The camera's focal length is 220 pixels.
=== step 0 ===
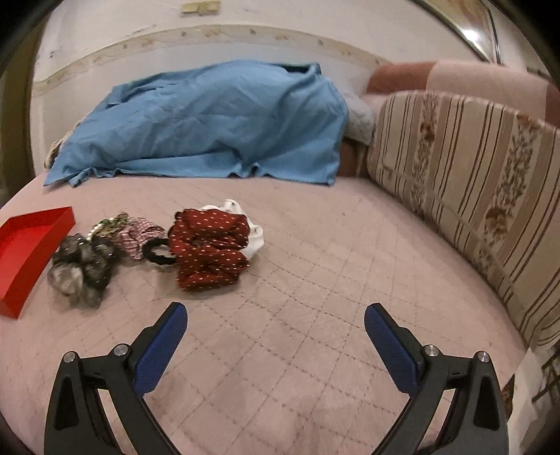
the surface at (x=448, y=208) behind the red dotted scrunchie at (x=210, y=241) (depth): 148 mm
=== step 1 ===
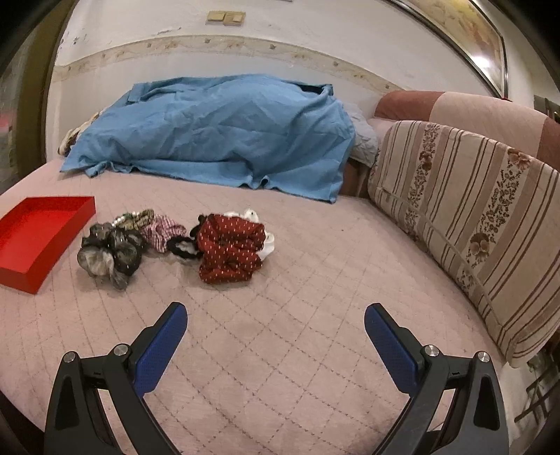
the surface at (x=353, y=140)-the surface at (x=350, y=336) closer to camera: the surface at (x=350, y=336)
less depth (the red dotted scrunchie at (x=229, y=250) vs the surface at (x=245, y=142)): the red dotted scrunchie at (x=229, y=250)
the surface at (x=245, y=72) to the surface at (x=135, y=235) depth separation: 482 mm
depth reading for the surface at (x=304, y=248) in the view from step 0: 298 mm
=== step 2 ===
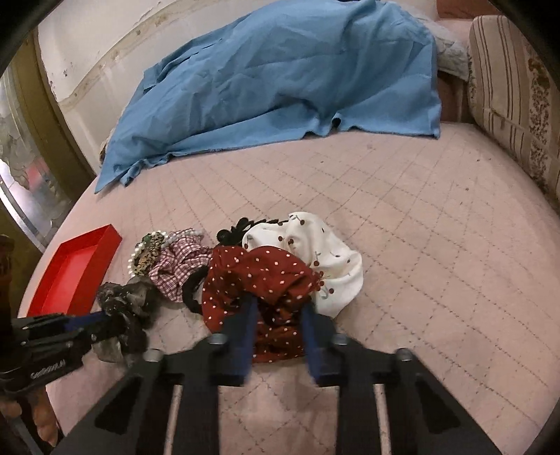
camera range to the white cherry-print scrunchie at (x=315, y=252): 129 mm
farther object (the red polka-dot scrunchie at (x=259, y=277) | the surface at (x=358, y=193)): the surface at (x=358, y=193)
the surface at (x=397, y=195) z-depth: 215 mm
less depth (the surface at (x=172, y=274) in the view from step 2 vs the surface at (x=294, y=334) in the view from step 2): the surface at (x=294, y=334) in the view from step 2
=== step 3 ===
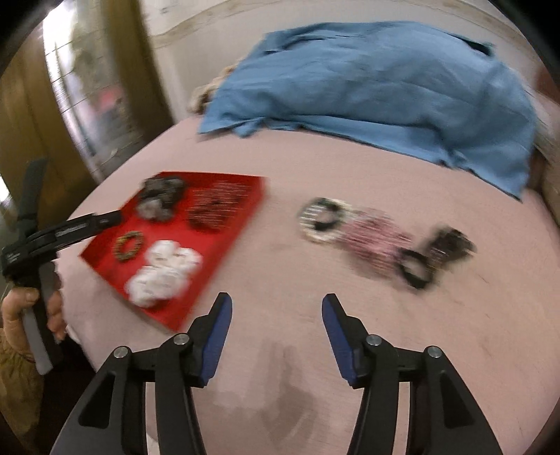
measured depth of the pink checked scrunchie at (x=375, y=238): 213 mm
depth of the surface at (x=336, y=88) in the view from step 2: 342 mm
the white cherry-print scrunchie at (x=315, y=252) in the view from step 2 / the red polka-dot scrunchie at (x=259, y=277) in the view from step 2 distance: 40 mm
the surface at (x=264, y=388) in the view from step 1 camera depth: 152 mm
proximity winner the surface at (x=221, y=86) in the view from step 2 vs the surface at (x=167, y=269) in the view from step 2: the surface at (x=167, y=269) in the view from step 2
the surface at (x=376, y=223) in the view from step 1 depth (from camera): 547 mm
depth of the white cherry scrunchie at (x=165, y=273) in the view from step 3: 181 mm
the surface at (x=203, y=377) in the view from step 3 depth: 63 mm
